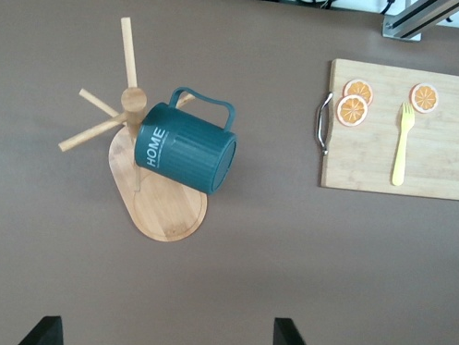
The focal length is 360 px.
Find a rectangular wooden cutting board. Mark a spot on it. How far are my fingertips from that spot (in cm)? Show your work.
Where the fingertips would meet: at (167, 339), depth ~ 16.4 cm
Rectangular wooden cutting board: at (444, 146), depth ~ 69.2 cm
Forward = object depth - fingertip depth = 69.2 - 16.4 = 52.8 cm
Right of the fingertips ~ 50.7 cm
Down from the fingertips ~ -17.4 cm
Total distance = sqrt(forward**2 + right**2 + down**2) = sqrt(52.8**2 + 50.7**2 + (-17.4)**2) = 75.2 cm
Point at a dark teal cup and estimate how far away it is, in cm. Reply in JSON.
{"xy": [180, 146], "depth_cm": 38.8}
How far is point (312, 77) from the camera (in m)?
0.668
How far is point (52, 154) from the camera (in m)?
0.610
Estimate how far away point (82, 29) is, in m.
0.611
